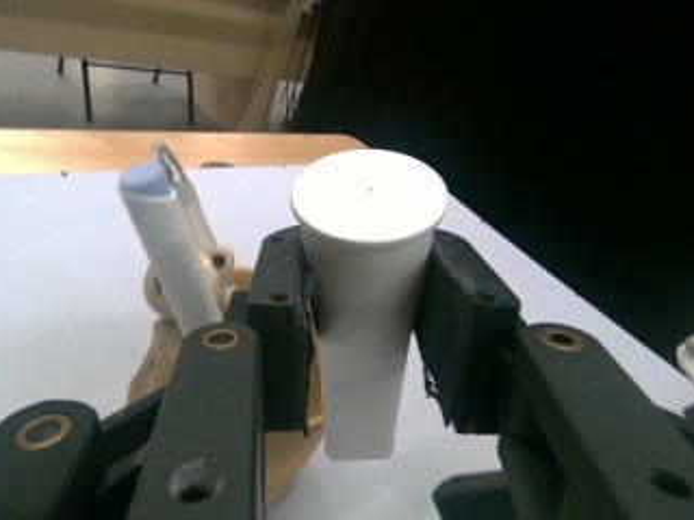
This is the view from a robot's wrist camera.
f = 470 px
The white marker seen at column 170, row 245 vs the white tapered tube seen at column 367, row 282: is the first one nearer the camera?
no
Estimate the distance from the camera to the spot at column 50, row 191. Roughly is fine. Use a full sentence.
The camera is separated from the spot at column 50, row 191 by 305 millimeters.
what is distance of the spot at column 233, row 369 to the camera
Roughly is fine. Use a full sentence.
In camera coordinates, the spot at column 233, row 369 has a depth of 65 millimeters.
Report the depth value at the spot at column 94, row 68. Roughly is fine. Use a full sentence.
The spot at column 94, row 68 has a depth from the camera of 2090 millimeters.
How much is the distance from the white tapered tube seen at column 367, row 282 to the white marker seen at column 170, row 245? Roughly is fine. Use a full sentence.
In the real scene, the white tapered tube seen at column 367, row 282 and the white marker seen at column 170, row 245 are separated by 58 millimeters, point to point.
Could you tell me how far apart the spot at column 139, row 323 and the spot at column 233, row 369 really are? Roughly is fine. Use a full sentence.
In the real scene, the spot at column 139, row 323 and the spot at column 233, row 369 are separated by 212 millimeters, point to point.
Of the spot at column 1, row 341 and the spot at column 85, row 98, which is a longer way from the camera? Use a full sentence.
Checking the spot at column 1, row 341 against the spot at column 85, row 98, the farther from the camera turns out to be the spot at column 85, row 98.
